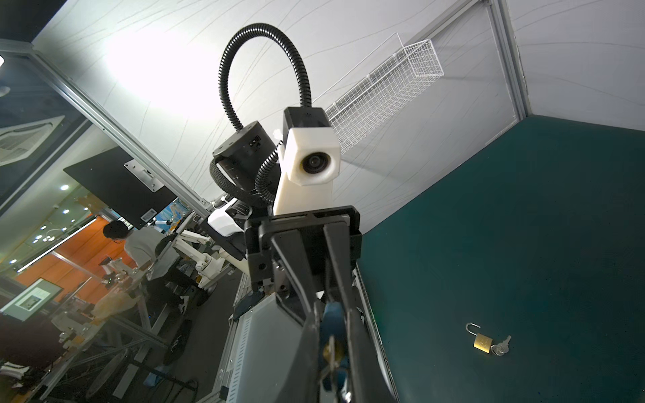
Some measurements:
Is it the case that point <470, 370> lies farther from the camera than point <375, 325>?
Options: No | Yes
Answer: No
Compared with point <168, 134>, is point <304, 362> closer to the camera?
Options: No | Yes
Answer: Yes
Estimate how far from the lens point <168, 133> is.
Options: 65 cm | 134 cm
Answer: 65 cm
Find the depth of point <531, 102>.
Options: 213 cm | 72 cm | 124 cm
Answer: 72 cm
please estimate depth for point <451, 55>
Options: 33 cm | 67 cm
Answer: 67 cm
